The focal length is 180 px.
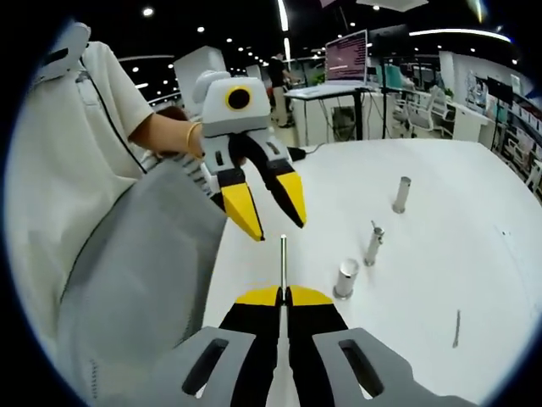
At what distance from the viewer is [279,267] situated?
0.240 meters

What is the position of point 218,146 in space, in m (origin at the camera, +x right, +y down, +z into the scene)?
(-0.061, -0.062, 0.167)

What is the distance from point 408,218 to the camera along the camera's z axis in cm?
25.1

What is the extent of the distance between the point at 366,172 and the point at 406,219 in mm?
162

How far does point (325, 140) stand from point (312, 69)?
3.780 m

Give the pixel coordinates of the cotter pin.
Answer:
[284, 255]

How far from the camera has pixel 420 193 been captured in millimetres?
288

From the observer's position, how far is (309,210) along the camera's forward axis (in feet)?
1.042

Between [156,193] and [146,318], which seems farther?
[156,193]

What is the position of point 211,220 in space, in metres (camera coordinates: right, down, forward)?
(-0.128, 0.025, 0.321)

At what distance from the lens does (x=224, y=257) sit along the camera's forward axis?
26.9 cm

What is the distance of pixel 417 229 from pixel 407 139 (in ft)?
1.483

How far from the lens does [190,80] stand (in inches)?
120.95

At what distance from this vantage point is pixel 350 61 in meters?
0.489

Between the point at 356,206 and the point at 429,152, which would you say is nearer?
the point at 356,206

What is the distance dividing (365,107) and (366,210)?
6.372 feet

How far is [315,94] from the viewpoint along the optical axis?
0.487 meters

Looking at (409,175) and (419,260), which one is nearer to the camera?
(419,260)
